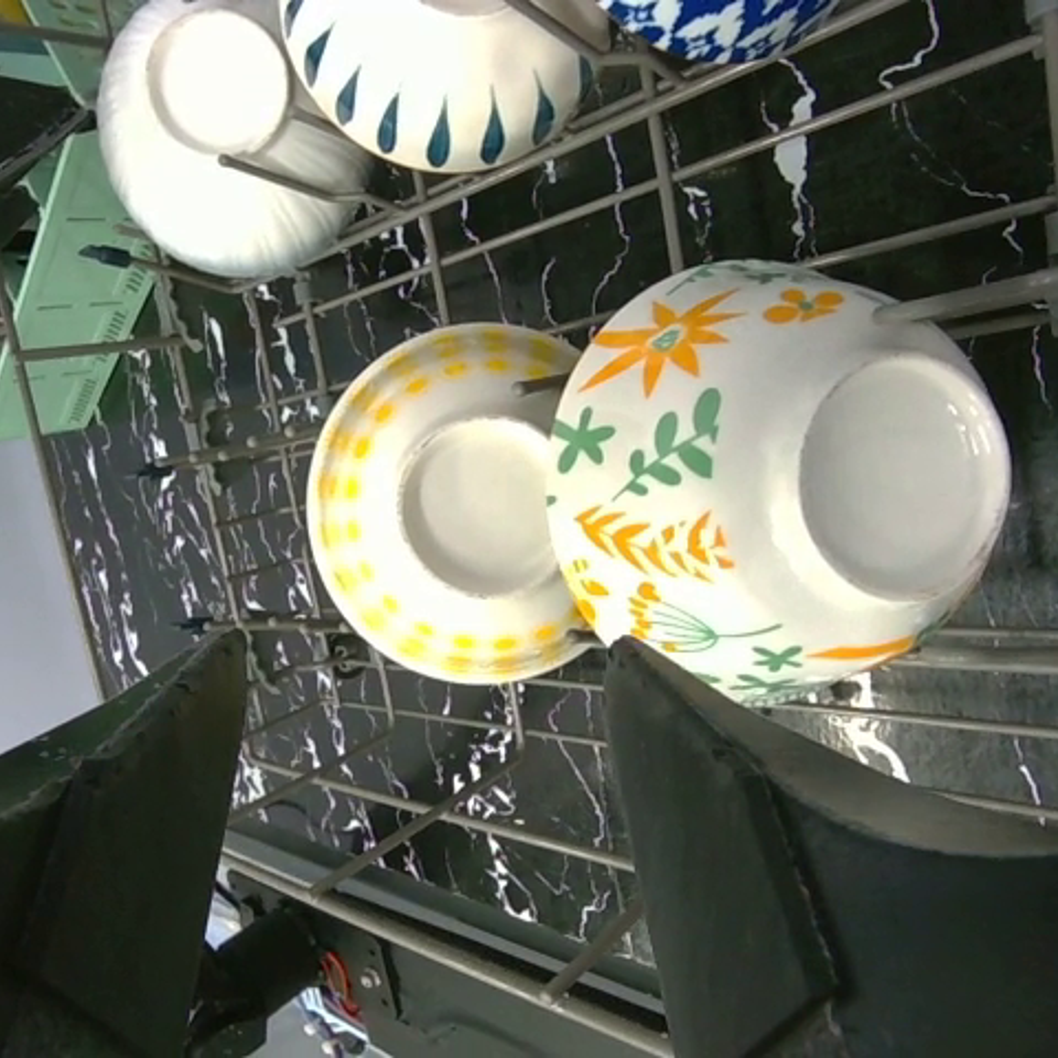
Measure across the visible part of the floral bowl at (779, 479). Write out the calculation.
Actual span ≈ 10.1 cm
Opposite edges: (564, 391), (981, 571)
Span in the image = √((981 − 564)² + (571 − 391)²) = 454 px
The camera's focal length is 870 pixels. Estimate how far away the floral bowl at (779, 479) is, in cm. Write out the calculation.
Depth = focal length × actual span ÷ span in the image = 870 × 10.1 ÷ 454 = 19.4 cm
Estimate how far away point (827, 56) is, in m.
0.275
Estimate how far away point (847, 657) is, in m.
0.195
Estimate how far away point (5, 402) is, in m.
0.624
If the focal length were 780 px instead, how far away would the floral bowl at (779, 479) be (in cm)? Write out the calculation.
Depth = focal length × actual span ÷ span in the image = 780 × 10.1 ÷ 454 = 17.4 cm
